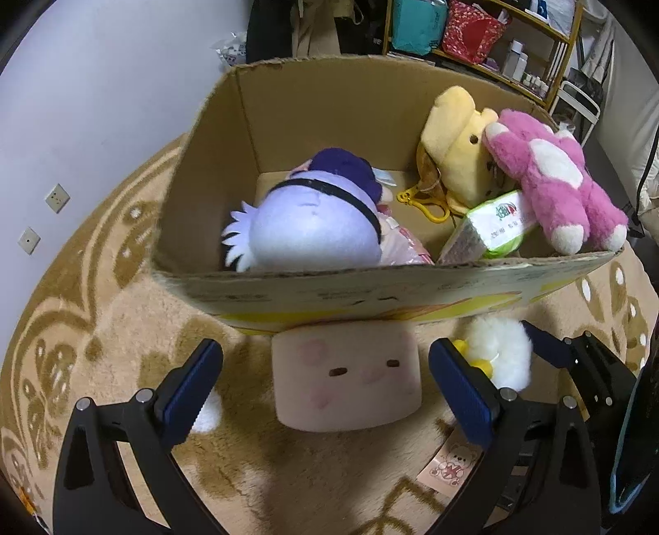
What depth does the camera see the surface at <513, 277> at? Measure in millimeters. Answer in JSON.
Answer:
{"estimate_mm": 77}
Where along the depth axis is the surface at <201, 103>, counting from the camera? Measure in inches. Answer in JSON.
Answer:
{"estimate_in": 33.5}
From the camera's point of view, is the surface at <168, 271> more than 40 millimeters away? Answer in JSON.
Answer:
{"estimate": true}
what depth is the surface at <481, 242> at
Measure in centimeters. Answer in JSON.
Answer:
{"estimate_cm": 11.0}
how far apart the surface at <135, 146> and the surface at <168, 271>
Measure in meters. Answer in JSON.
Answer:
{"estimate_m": 1.084}
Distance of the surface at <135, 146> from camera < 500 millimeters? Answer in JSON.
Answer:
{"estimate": false}
